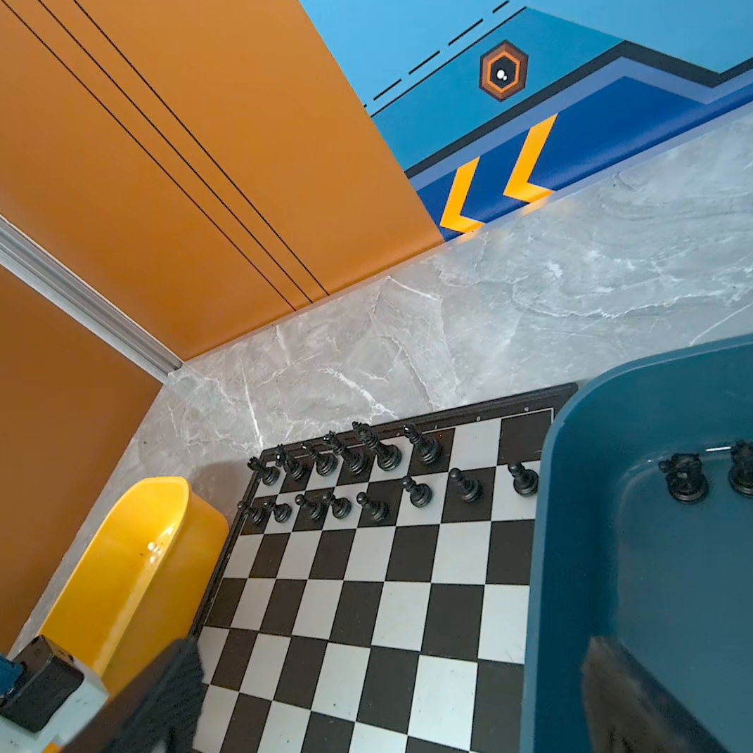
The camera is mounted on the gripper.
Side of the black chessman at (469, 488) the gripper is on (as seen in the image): left
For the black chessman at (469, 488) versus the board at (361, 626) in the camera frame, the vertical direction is up.
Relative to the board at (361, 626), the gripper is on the right.
